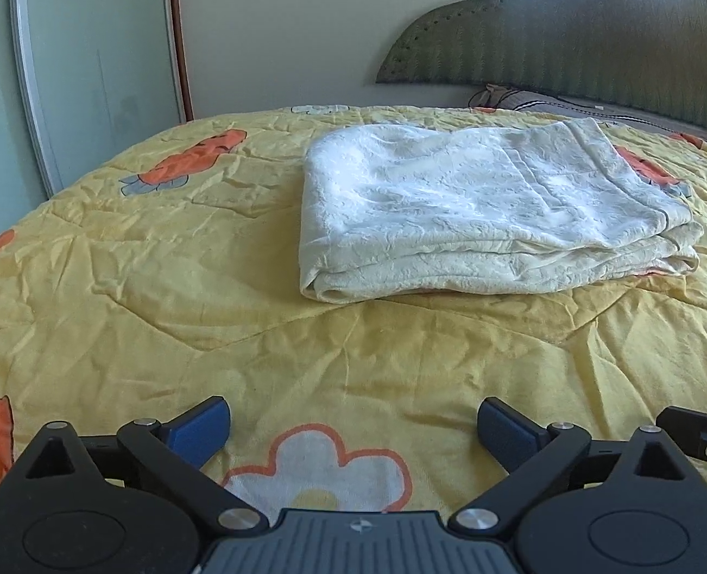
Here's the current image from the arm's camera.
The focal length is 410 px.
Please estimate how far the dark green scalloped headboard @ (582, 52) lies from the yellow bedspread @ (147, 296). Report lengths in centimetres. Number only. 160.3
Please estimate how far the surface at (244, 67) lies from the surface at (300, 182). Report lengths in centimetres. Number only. 128.1
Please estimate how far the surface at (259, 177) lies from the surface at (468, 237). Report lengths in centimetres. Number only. 25.4
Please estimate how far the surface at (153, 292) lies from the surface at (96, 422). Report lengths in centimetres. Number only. 9.7
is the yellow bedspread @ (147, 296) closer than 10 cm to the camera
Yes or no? no
